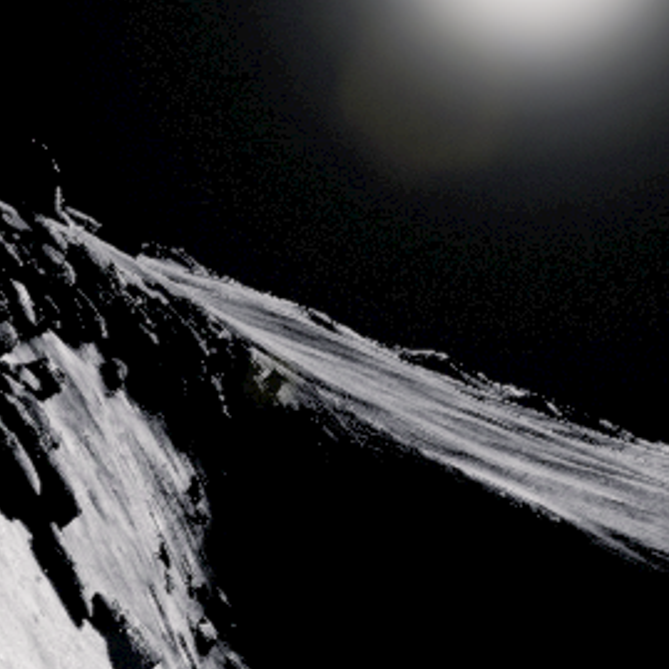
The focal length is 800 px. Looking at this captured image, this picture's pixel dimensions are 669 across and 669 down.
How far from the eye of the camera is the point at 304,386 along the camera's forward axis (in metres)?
45.3

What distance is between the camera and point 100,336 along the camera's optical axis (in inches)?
957

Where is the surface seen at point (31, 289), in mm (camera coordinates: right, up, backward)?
(-9130, 1355, -23434)

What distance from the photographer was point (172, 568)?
2028 centimetres

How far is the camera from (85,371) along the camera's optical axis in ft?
71.1

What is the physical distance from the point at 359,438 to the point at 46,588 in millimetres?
33447

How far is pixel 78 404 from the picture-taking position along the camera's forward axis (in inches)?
790

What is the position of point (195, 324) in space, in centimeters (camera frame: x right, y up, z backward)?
(-610, 35, -3436)

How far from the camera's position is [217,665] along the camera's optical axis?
64.9 ft

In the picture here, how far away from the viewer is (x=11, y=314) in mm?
19759

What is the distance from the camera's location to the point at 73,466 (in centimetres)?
1747

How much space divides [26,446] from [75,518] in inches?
100.0

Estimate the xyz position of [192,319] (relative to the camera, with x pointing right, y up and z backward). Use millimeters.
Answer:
(-6351, 578, -35180)

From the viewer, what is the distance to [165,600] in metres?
18.4
